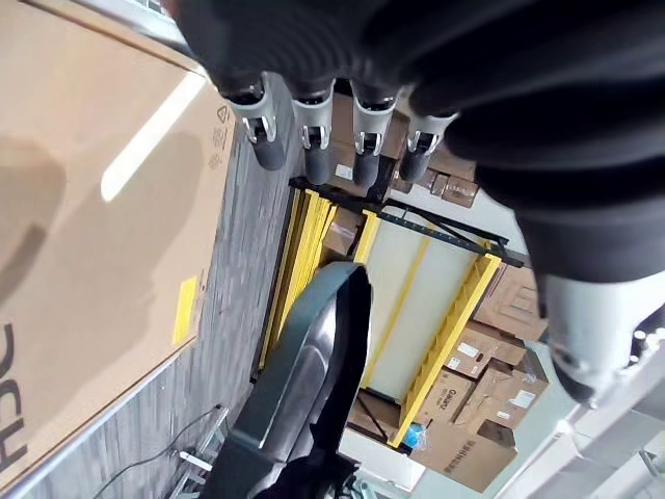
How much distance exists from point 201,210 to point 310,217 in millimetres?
1641

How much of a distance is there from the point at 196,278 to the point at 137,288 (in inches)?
4.42

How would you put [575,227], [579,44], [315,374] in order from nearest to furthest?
1. [579,44]
2. [575,227]
3. [315,374]

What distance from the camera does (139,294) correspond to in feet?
1.201

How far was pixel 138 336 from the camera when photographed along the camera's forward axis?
0.394 metres

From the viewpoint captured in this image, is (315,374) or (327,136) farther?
(315,374)

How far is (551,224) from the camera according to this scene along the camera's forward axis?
0.070m

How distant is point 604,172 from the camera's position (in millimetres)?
60

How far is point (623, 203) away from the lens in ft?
0.198

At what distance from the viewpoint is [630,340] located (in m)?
0.095

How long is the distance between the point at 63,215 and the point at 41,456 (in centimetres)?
25.1

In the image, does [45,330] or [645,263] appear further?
[45,330]

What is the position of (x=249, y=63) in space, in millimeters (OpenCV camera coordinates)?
(-21, -48, 76)

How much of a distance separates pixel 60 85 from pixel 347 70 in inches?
9.81

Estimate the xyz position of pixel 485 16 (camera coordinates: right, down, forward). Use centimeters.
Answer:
(2.3, -4.0, 5.1)

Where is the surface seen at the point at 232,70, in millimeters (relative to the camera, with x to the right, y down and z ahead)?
(-27, -50, 82)

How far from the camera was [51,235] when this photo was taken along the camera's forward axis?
247mm

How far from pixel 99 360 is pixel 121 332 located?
3.4 centimetres

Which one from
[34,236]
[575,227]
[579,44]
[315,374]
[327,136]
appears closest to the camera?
[579,44]

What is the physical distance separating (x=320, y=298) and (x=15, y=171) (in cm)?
22.2

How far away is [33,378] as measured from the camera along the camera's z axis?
27.9 centimetres

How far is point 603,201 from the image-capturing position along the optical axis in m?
0.062

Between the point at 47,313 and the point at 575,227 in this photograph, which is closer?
the point at 575,227
